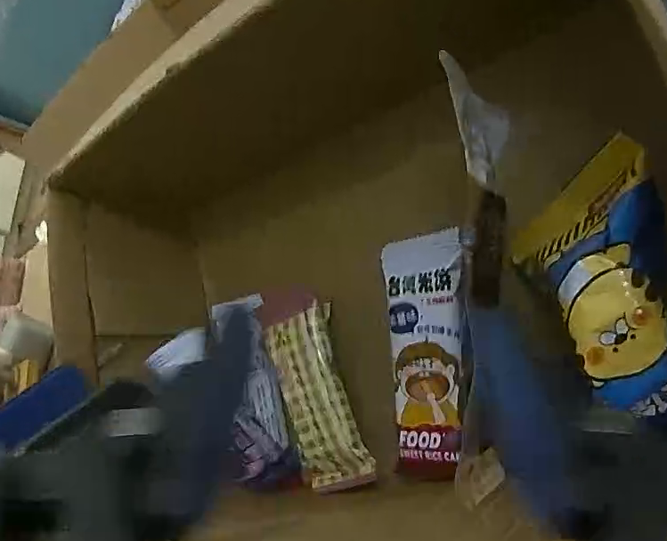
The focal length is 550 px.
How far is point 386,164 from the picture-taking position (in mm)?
254

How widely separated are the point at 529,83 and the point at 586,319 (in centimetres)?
10.9

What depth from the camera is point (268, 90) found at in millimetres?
217

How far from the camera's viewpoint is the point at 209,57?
0.189m

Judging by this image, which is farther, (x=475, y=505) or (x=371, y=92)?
(x=371, y=92)

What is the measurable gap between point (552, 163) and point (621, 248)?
6.6 cm

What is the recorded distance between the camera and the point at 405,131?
9.77 inches

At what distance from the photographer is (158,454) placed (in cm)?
8.5

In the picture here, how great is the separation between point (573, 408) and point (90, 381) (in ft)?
0.796

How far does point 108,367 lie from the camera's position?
270 mm

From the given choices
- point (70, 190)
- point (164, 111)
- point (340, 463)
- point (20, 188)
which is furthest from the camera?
point (20, 188)

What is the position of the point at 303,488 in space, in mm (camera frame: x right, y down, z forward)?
(-16, 112, 264)

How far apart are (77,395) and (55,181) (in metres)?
0.112

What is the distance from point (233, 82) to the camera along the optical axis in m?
0.207

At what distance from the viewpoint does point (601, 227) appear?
15.5 centimetres

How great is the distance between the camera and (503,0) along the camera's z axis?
0.579 feet

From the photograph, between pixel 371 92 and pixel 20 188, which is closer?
pixel 371 92

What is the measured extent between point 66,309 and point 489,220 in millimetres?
210

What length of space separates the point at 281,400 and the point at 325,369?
44mm

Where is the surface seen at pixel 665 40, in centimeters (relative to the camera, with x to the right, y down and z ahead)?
(7.0, -4.6, 9.3)

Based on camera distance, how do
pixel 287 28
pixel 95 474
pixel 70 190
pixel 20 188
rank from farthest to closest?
pixel 20 188 > pixel 70 190 > pixel 287 28 > pixel 95 474

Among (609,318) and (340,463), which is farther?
(340,463)

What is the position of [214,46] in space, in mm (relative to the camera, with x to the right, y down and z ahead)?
(-44, -79, 182)
